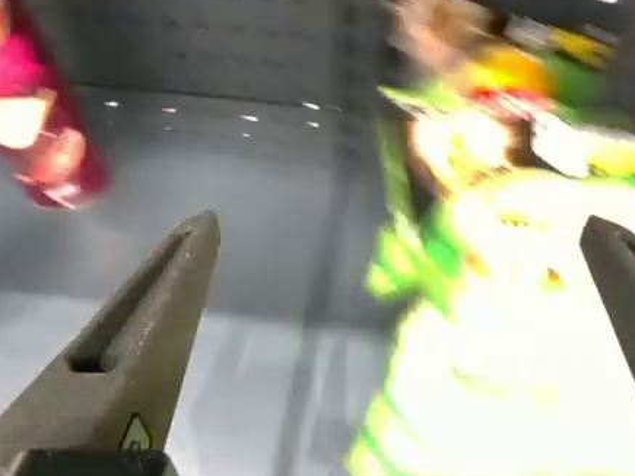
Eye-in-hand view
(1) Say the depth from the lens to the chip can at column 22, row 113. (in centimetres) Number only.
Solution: 36
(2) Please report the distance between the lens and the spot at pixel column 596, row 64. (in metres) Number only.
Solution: 0.34
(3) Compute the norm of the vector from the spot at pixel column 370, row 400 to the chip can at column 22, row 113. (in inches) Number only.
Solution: 12
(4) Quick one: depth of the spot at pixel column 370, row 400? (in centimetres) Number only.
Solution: 30
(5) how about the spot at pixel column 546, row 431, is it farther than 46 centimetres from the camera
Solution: No.
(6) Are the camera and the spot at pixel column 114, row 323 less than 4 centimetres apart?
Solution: No.
